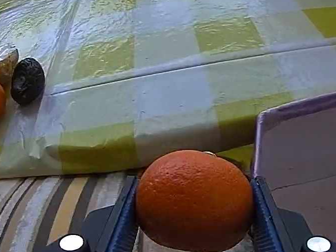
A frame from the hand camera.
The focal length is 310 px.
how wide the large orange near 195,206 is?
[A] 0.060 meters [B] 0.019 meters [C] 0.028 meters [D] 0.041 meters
D
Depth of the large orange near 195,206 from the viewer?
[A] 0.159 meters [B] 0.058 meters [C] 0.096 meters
C
